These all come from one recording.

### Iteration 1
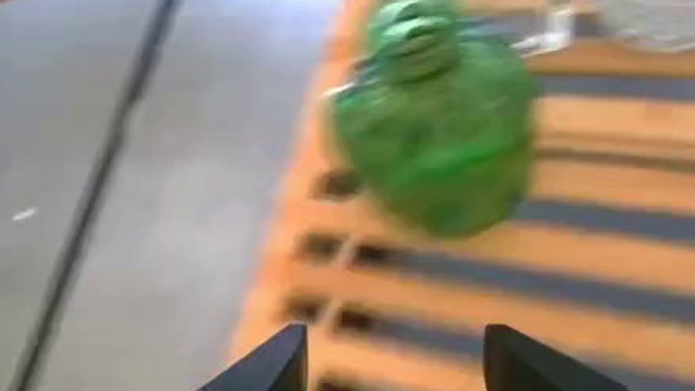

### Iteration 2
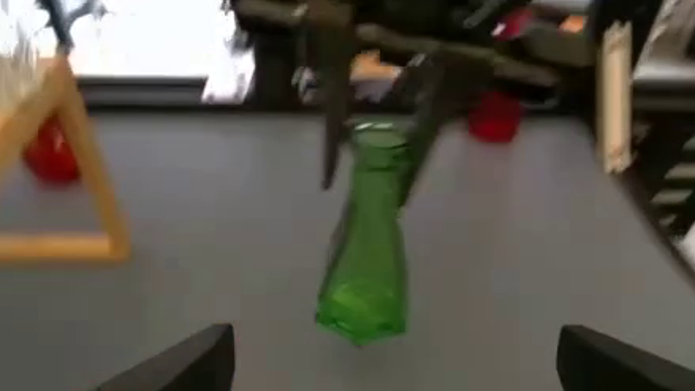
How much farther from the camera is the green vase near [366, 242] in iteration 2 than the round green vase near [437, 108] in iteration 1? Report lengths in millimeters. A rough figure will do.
131
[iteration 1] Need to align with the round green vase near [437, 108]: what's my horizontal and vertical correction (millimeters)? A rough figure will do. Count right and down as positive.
[16, -45]
